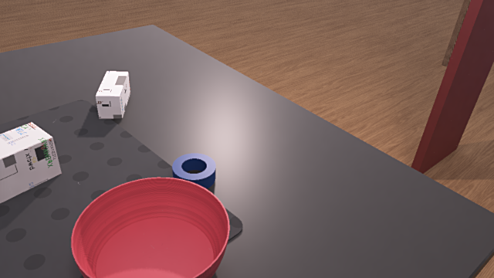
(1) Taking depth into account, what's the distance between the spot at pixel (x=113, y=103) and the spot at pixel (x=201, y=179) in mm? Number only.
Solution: 216
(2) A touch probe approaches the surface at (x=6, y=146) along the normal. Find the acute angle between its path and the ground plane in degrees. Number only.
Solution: 90
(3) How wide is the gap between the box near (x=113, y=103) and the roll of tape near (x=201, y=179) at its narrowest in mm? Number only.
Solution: 156
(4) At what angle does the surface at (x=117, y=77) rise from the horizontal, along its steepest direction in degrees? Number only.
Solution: 0
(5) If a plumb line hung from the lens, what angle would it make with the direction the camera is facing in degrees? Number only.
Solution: 56
